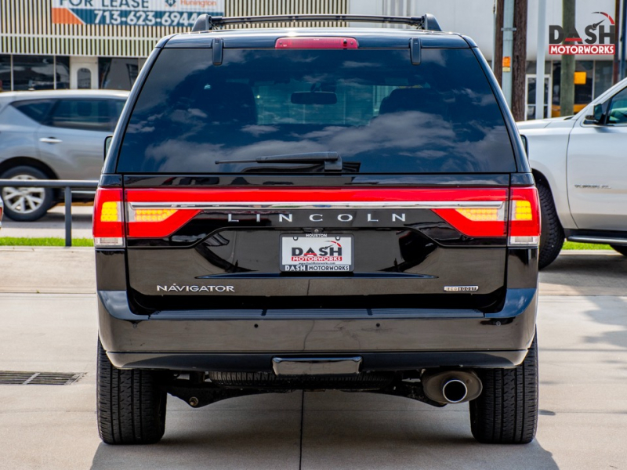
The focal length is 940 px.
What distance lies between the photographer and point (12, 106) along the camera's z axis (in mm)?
13805

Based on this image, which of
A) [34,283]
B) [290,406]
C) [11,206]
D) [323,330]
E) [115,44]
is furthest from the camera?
[115,44]

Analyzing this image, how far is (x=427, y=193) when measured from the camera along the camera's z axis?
362 cm

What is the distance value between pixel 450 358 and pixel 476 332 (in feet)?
0.49

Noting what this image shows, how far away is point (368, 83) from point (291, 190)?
0.57 meters

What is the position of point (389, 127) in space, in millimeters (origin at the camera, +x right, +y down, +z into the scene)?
(293, -417, 3633)

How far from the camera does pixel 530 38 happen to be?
93.2 ft

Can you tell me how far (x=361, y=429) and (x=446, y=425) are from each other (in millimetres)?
438

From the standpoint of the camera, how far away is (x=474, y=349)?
3.67m

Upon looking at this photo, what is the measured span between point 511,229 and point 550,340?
3222mm

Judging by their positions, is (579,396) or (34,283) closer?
(579,396)

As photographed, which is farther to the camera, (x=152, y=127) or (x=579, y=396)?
(x=579, y=396)

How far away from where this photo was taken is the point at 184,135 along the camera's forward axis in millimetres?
3621

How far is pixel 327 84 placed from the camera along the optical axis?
3764 mm

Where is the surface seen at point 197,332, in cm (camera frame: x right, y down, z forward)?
(-45, 37, 361)

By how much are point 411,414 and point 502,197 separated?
1.68 metres

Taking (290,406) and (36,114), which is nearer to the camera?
(290,406)

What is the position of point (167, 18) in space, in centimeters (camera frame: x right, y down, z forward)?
(-462, -686, 2970)

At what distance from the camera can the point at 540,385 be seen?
216 inches

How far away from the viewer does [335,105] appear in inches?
146

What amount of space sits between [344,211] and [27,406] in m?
2.35

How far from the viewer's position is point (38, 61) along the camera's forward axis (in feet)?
98.2

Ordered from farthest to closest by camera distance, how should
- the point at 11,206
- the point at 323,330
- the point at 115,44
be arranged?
the point at 115,44 > the point at 11,206 > the point at 323,330
